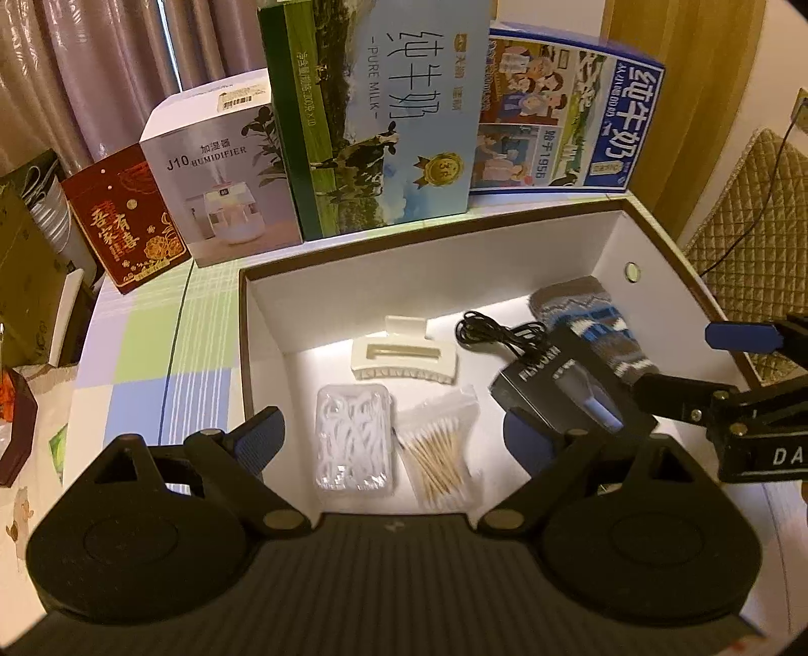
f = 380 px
(1) At a 10 cm opening, is the floss pack too wide for the gripper fingers? Write 1 for yes and 0 for no.
Solution: 0
(2) Assuming the camera doesn't move, which way should the black carton seen at column 566, row 399 be pushed sideways so it sits in the horizontal centre of the image?
Solution: left
(3) What camera-frame translation would place the open box seen at column 652, row 237 exactly where the black carton seen at column 566, row 399 is (left/right, up/down, forward/back)? (in centimeters)
Solution: 9.9 cm left, 13.3 cm down, 1.2 cm back
(4) the move from the black carton seen at column 566, row 399 to the floss pack seen at column 354, row 437 in camera left/right, up/down, forward/back? (in centimeters)
Solution: 15.9 cm left, 2.6 cm down, 0.8 cm forward
(5) The open box seen at column 652, row 237 is where the hair clip has to end up. Which way does it move, left or right?
Solution: right
